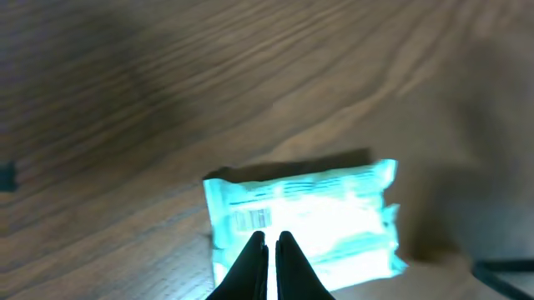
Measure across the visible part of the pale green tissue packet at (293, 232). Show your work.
True size ≈ 12.6 cm
Opposite edges: (212, 242), (395, 221)
Apparent size = √((395 − 212)² + (242 − 221)²) = 184 px
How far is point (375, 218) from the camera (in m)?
0.181
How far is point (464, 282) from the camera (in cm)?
22.7
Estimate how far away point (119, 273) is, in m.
0.153
